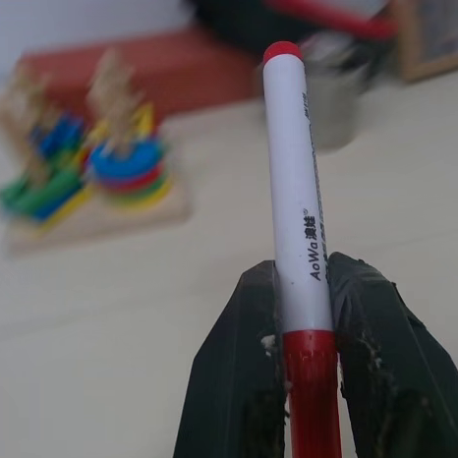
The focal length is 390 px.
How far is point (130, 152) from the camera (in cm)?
29.5
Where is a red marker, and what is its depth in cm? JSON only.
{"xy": [310, 353], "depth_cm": 8.2}
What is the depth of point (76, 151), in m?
0.318
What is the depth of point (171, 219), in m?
0.326
